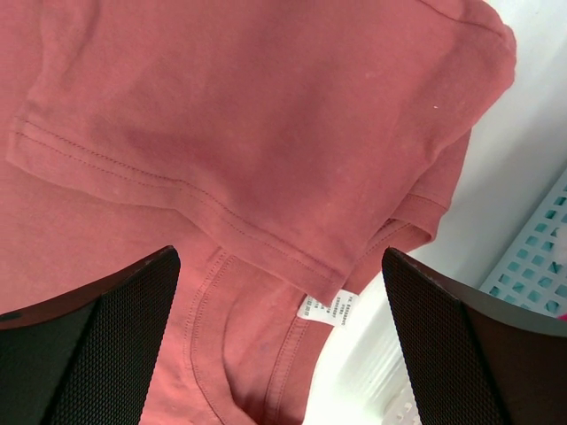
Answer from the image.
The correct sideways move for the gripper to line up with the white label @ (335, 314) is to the right.
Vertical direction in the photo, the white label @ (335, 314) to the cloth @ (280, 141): up.
